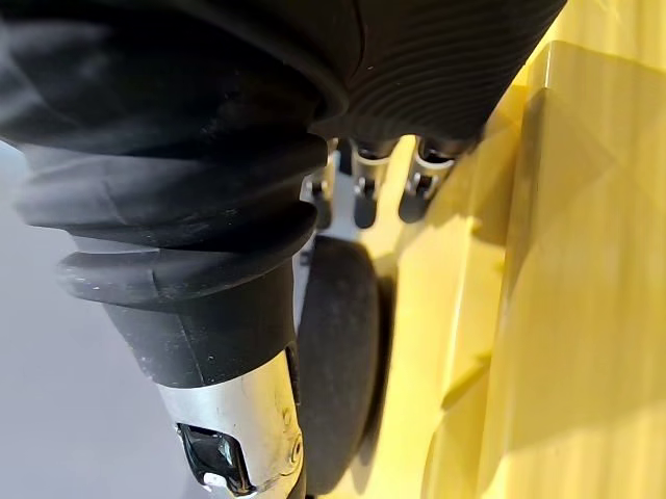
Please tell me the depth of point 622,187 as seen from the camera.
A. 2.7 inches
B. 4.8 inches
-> B.
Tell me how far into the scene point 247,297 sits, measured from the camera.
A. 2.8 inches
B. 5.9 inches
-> A.
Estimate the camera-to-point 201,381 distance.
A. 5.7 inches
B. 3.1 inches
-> B.
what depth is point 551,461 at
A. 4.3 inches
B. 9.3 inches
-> A.
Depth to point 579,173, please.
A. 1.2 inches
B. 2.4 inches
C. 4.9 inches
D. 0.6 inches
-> C.
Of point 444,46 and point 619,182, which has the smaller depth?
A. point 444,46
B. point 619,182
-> A.
